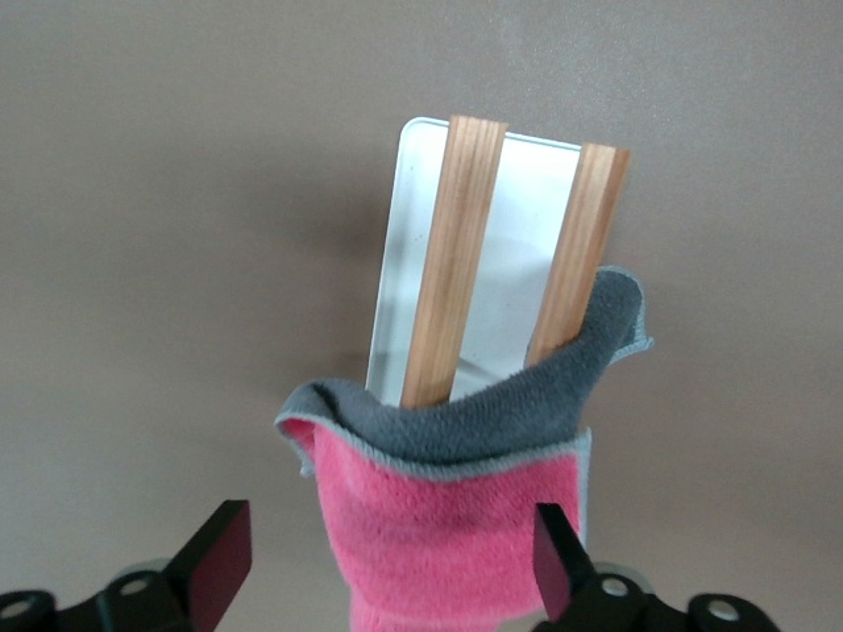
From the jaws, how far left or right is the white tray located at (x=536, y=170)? 63 millimeters to the right
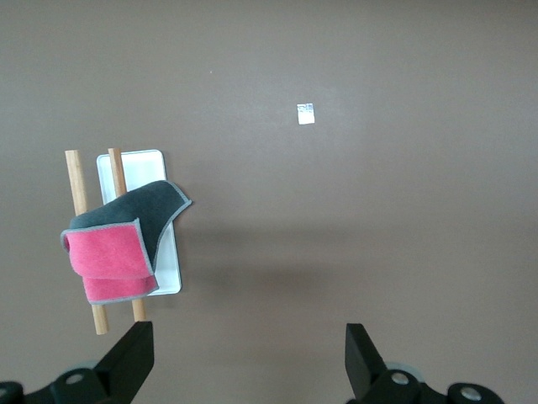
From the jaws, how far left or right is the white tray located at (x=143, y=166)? 196 millimeters to the left
